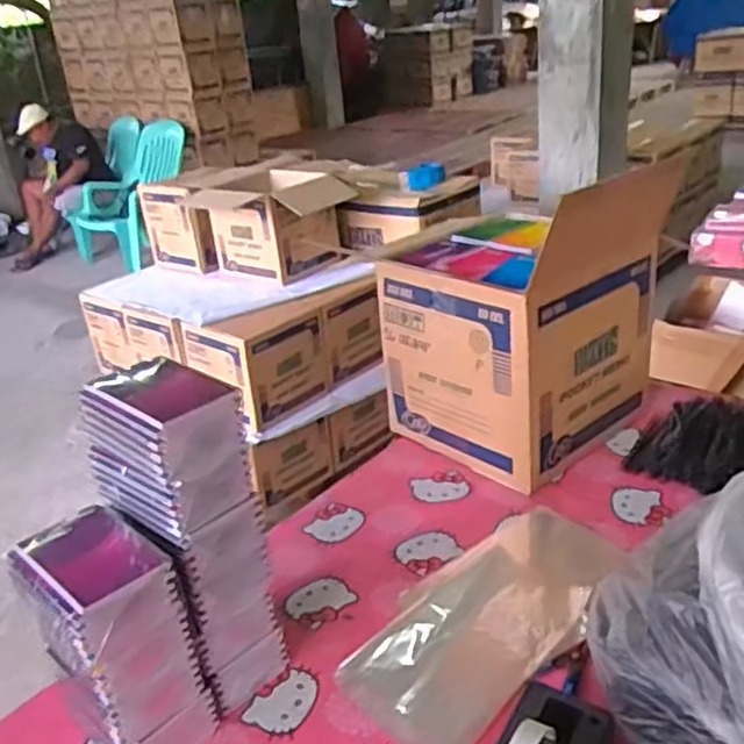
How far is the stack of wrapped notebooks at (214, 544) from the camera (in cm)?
77.7
